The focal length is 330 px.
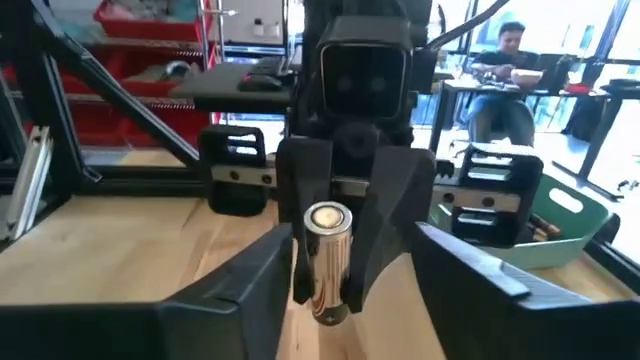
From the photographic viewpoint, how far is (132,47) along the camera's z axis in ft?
6.41

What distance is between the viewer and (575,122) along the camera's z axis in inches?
124.37

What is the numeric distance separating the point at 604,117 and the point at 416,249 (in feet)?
10.58

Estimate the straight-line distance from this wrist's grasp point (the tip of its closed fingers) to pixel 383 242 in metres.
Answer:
0.03

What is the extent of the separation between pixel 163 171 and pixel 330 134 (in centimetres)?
44.3

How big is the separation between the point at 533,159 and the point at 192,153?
44.3cm

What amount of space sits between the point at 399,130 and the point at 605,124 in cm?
316.5

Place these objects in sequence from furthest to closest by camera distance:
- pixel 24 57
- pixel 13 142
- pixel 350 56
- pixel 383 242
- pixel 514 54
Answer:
pixel 514 54 → pixel 13 142 → pixel 24 57 → pixel 350 56 → pixel 383 242

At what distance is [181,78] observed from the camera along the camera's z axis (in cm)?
203.9

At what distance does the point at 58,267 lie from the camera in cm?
35.4

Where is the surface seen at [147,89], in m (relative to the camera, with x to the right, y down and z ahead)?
(-1.109, -0.562, 2.000)

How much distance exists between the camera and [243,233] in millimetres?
428

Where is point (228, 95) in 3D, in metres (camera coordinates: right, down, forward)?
(-0.269, -0.234, 0.894)

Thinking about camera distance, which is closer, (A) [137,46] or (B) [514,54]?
(A) [137,46]

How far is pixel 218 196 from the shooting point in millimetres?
203

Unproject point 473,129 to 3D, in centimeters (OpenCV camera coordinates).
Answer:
(110.8, -37.9, 242.4)

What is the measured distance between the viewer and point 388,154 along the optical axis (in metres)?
0.15

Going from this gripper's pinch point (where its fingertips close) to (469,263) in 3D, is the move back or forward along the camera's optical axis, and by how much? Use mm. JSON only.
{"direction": "back", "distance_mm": 36}

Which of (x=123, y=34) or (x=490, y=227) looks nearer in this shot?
(x=490, y=227)

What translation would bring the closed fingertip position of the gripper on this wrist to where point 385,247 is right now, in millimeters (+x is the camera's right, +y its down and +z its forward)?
(14, 10, 26)

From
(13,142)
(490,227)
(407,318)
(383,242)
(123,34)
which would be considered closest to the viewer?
(383,242)

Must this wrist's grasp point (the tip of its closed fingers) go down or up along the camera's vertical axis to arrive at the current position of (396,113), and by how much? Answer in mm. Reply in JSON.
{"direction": "up", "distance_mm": 55}

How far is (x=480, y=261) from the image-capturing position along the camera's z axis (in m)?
0.07

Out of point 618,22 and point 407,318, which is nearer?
point 407,318

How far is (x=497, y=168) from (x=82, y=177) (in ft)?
1.80

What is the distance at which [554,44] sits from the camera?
3.14 m

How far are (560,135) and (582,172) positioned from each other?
2.633ft
